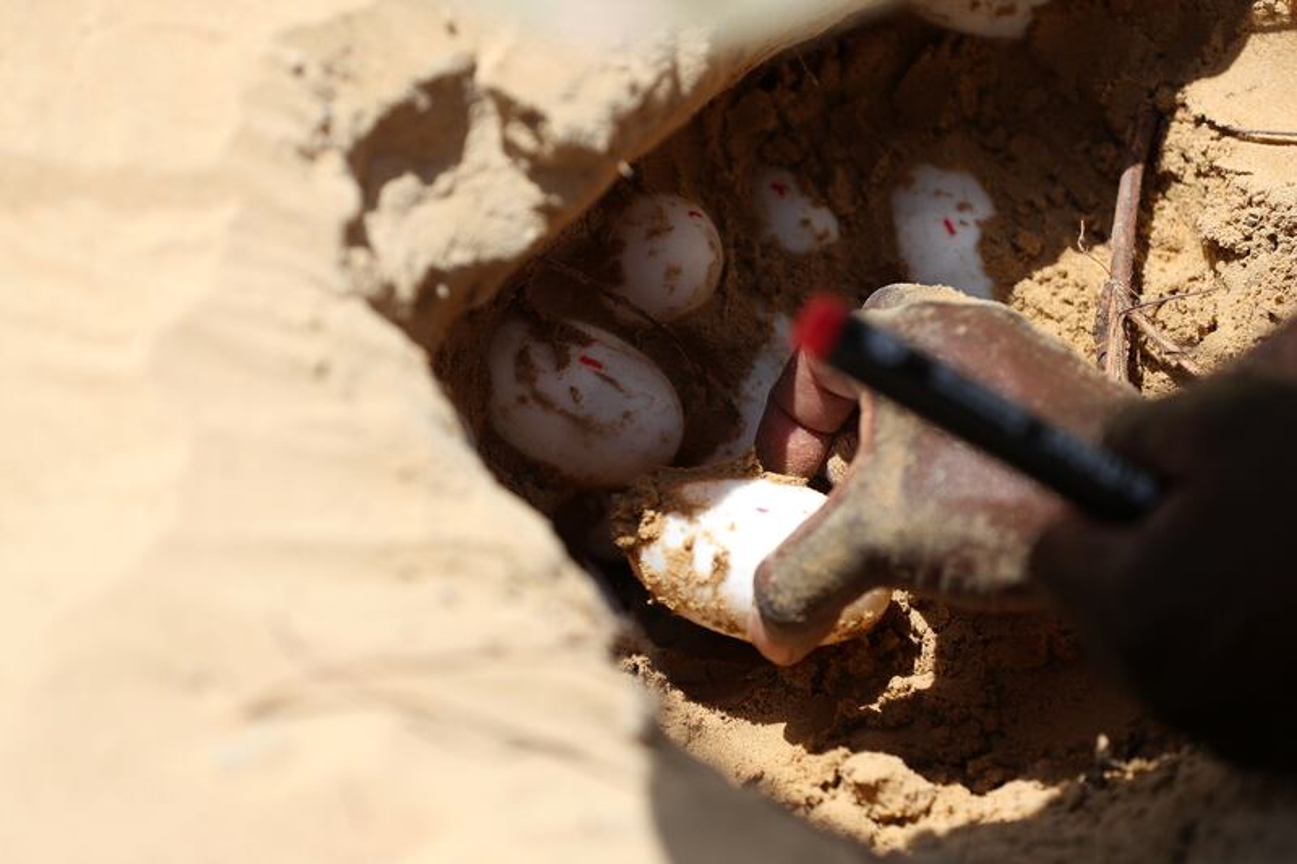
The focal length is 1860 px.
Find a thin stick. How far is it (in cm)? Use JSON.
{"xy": [1124, 256], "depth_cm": 63.1}
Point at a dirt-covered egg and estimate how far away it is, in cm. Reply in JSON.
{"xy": [725, 550], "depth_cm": 54.9}
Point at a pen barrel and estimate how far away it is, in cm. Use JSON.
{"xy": [994, 423], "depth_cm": 39.0}
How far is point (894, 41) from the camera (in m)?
0.648
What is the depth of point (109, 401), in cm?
42.9
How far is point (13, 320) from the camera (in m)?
0.444
